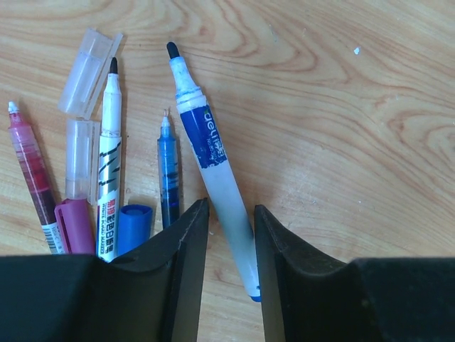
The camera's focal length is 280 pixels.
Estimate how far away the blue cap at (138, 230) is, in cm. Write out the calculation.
Actual span: about 1.6 cm
Opposite edges: (118, 229), (150, 231)
Apparent span = sqrt((150 - 118)^2 + (231 - 229)^2) = 32 px
Depth = focal length * actual span / apparent span = 280 * 1.6 / 32 = 14.0 cm
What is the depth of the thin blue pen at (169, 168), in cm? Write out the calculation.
Actual span: about 1.0 cm
Opposite edges: (159, 169), (179, 168)
Apparent span = sqrt((179 - 159)^2 + (169 - 168)^2) = 20 px
Depth = focal length * actual span / apparent span = 280 * 1.0 / 20 = 14.0 cm
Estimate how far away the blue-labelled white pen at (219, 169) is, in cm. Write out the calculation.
Actual span: about 1.4 cm
Opposite edges: (202, 176), (230, 166)
Apparent span = sqrt((230 - 202)^2 + (176 - 166)^2) = 30 px
Depth = focal length * actual span / apparent span = 280 * 1.4 / 30 = 13.1 cm
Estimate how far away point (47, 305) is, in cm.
3.1
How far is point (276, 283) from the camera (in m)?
0.069
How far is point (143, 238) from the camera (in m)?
0.144
